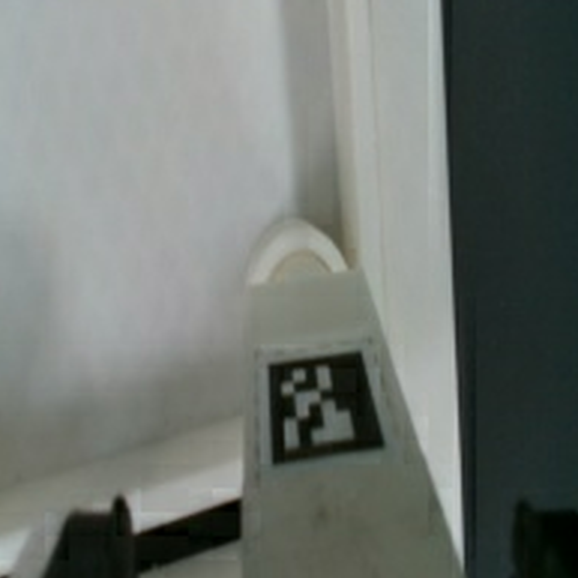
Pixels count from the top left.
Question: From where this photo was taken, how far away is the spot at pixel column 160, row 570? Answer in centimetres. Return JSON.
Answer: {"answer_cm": 16.1}

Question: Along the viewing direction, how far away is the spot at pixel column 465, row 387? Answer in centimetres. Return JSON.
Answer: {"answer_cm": 17.8}

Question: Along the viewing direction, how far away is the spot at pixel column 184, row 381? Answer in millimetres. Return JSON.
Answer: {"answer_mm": 164}

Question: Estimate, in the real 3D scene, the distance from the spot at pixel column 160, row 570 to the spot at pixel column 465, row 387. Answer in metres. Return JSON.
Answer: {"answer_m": 0.116}

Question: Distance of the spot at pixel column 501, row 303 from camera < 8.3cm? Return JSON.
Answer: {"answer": false}

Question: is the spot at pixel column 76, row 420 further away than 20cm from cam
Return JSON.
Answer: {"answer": false}

